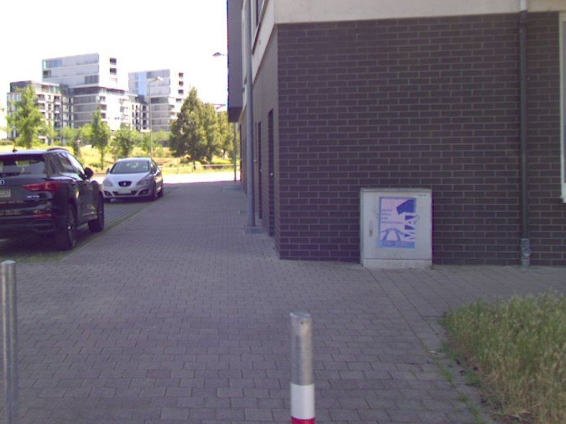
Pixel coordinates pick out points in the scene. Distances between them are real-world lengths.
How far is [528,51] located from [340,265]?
11.1 ft

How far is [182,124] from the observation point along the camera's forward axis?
62.8 meters

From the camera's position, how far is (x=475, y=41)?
8.51 metres

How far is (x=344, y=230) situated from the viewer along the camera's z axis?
871cm

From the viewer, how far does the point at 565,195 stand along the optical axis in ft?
28.5

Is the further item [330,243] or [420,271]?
[330,243]

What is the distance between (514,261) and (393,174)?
1.72 meters

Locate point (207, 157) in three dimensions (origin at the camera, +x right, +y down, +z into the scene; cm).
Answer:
(-722, -502, 6211)

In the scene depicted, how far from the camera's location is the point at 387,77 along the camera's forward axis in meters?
8.55

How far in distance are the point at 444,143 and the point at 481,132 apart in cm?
45

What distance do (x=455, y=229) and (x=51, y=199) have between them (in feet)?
17.7

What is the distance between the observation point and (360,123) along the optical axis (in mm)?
8561

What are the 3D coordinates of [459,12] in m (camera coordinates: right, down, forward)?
(2.11, -2.38, 8.44)

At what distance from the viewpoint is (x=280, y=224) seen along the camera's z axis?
9049 millimetres

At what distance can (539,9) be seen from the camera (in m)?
8.49

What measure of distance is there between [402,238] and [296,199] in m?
1.33

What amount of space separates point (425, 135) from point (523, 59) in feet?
4.67

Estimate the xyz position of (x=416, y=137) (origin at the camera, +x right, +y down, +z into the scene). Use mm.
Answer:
(1606, -920, 8604)

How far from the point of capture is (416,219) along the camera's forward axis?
827 centimetres

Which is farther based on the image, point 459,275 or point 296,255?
point 296,255
